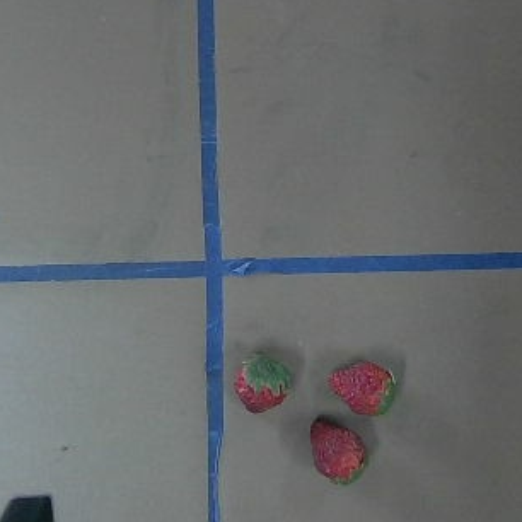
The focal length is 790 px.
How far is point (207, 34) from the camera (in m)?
0.473
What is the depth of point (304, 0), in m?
0.473
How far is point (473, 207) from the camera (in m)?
0.482
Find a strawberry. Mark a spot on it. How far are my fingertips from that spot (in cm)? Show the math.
Where the fingertips would meet: at (291, 511), depth ≈ 16.0 cm
Strawberry: at (362, 384), depth ≈ 46.3 cm
Forward = object depth - fingertip depth = 46.3 - 16.0 = 30.3 cm
Right of the fingertips ≈ 6.4 cm
Down from the fingertips ≈ 3.5 cm
Straight-line distance = sqrt(forward^2 + right^2 + down^2) = sqrt(30.3^2 + 6.4^2 + 3.5^2) = 31.2 cm
